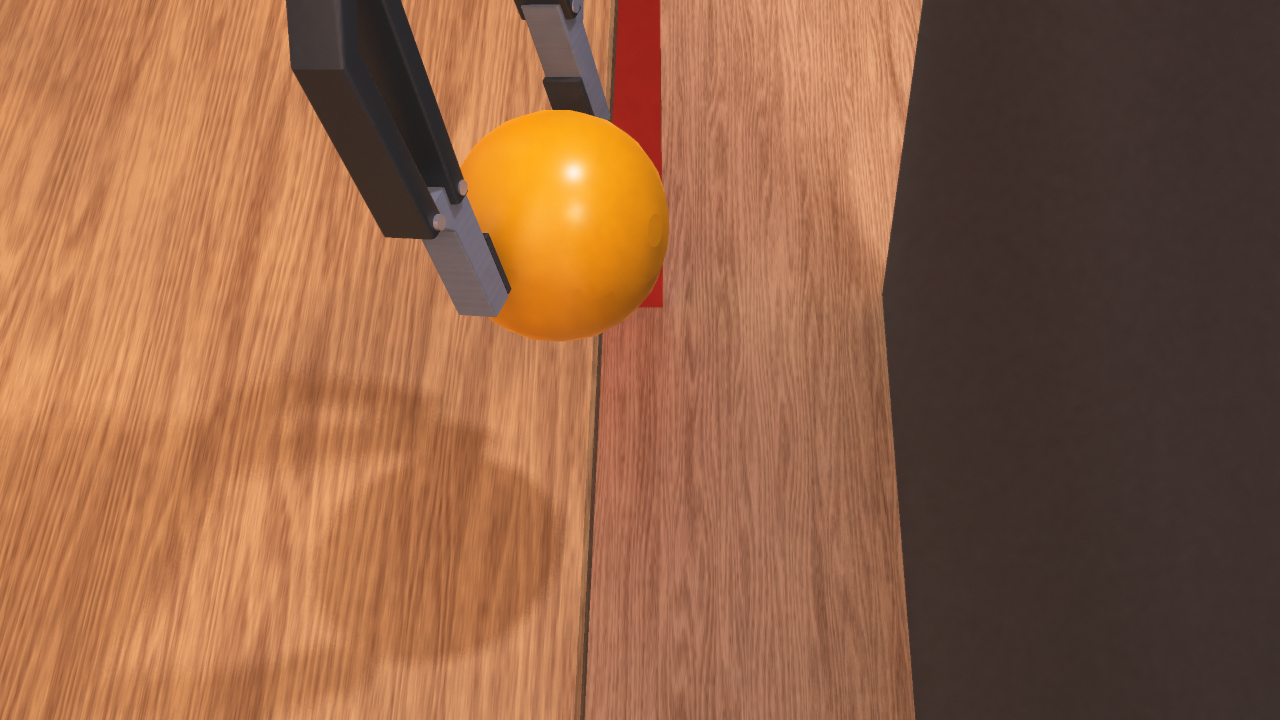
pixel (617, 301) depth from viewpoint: 555 mm
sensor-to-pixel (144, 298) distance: 751 mm
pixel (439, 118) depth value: 495 mm
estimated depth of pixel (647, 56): 1547 mm
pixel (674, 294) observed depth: 1823 mm
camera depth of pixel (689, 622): 1588 mm
